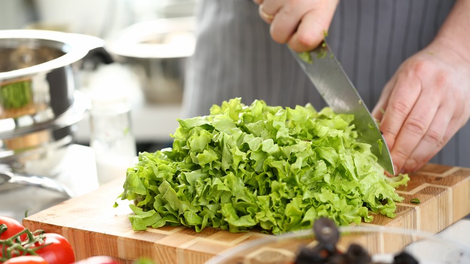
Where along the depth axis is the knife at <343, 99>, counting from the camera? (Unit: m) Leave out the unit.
1.026
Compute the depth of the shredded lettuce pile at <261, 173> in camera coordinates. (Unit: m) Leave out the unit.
0.899
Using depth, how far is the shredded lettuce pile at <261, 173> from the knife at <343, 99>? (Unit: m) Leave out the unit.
0.177
